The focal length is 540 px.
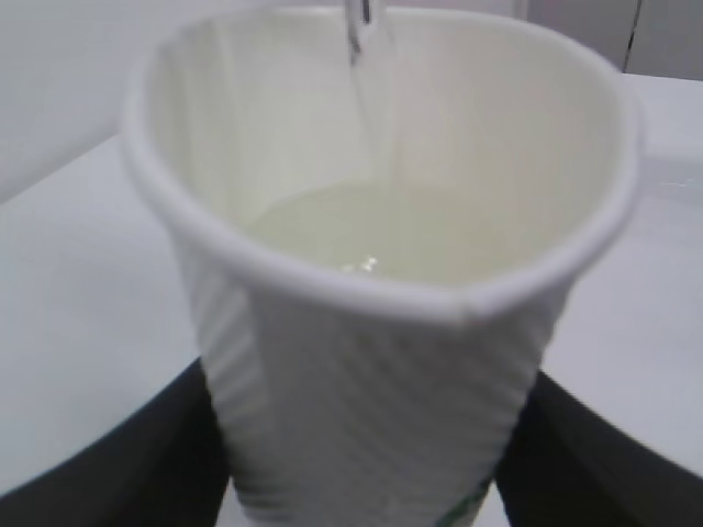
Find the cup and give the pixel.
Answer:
(374, 374)

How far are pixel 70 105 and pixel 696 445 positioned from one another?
53.4cm

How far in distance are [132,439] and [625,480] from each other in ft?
0.227

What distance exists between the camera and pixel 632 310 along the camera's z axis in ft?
0.979

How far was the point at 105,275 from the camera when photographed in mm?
358

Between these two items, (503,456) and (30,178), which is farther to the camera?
(30,178)

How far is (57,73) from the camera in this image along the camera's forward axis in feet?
1.587

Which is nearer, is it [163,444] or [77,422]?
[163,444]

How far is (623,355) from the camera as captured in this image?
0.275 m

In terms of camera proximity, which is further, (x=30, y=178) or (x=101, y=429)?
(x=30, y=178)

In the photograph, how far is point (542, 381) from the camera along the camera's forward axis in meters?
0.100

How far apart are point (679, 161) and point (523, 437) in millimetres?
389

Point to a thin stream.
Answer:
(357, 45)

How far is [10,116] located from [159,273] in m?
0.231

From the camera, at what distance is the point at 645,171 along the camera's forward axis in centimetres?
39.9

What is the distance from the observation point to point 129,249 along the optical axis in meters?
0.377

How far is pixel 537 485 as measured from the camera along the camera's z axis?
0.298ft

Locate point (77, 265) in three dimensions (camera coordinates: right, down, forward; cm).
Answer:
(-18.6, 1.3, 36.9)

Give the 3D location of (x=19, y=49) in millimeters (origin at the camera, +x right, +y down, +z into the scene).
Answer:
(-274, -161, 448)
